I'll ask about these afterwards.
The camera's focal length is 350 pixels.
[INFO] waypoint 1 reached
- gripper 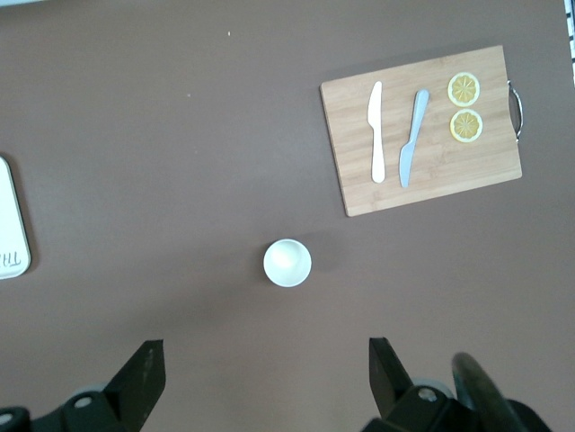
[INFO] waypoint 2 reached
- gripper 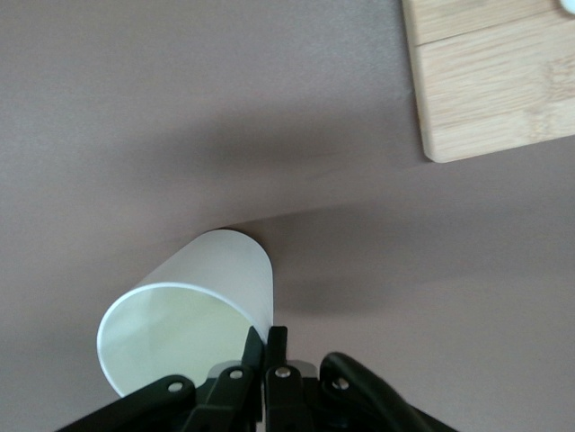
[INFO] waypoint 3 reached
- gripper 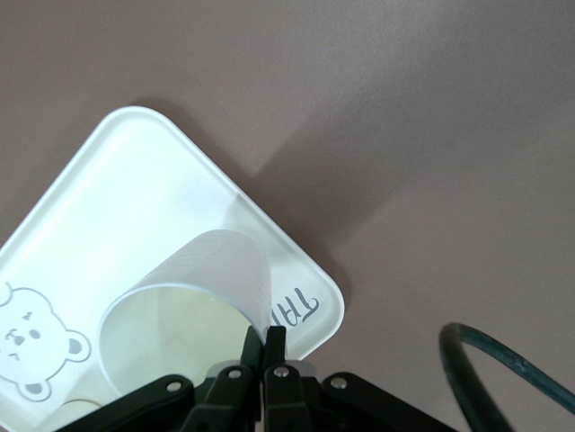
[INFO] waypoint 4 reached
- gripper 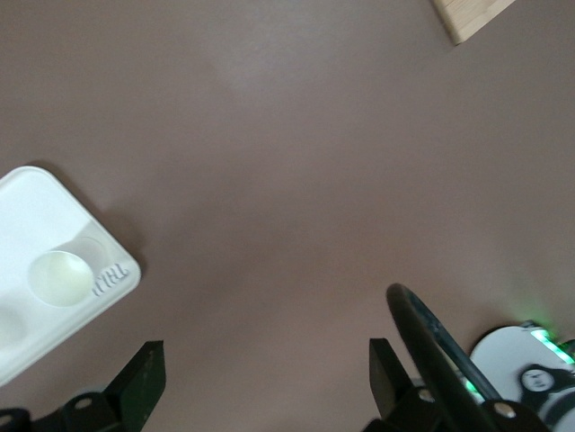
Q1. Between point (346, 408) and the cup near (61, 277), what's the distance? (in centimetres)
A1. 53.5cm

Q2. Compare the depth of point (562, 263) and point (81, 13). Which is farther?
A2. point (562, 263)

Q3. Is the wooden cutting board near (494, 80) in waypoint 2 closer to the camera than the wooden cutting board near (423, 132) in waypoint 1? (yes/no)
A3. yes

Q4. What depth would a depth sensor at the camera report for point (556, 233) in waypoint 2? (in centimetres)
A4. 19.2cm

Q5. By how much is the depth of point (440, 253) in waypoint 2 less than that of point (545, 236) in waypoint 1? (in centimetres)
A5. 45.6cm

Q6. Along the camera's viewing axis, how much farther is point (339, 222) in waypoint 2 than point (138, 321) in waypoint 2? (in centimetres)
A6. 3.2cm

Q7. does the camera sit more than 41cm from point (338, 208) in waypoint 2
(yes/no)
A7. no

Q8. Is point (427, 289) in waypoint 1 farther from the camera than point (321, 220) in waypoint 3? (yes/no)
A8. yes

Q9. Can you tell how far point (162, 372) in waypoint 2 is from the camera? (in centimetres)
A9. 17.0cm

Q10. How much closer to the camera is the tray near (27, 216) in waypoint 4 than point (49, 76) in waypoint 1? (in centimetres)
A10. 12.5cm

